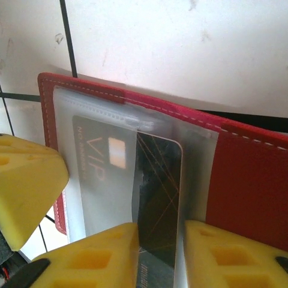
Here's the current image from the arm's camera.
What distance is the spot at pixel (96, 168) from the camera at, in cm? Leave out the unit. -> 10.6
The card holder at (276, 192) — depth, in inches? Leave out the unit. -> 2.4
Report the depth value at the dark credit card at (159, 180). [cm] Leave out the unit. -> 8.1
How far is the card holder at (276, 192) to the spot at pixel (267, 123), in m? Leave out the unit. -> 0.019
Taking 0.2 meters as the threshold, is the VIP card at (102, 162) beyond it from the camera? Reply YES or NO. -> NO
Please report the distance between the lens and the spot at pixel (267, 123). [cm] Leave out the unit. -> 6.3
